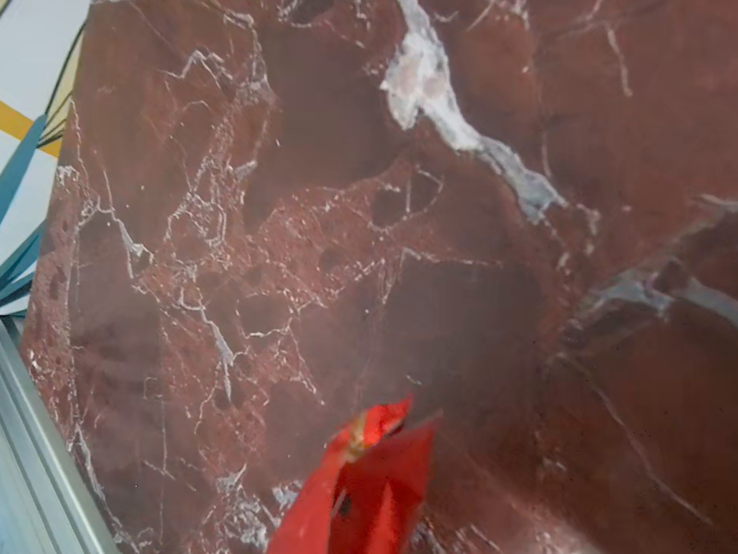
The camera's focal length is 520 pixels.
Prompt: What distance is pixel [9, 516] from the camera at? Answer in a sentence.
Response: Pixel [9, 516] sits 32.9 cm from the camera.

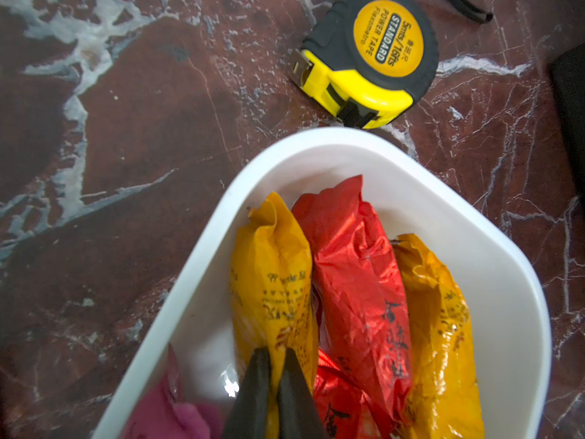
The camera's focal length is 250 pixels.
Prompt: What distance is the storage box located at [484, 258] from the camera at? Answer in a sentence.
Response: The storage box located at [484, 258] sits 12.3 cm from the camera.

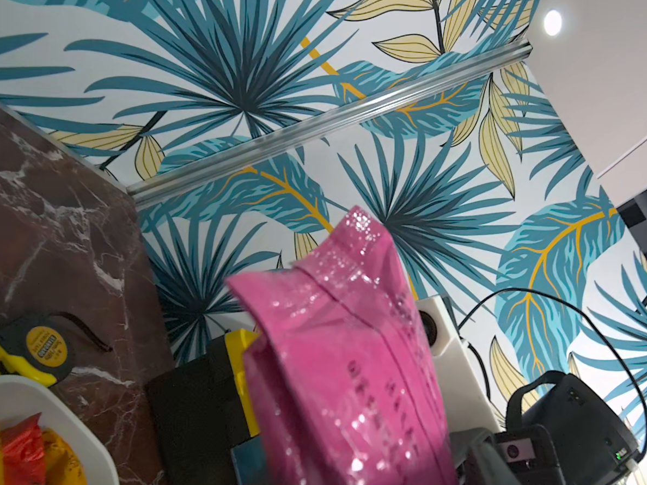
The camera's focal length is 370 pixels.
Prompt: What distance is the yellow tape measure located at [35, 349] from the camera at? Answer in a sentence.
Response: The yellow tape measure located at [35, 349] sits 39.0 cm from the camera.

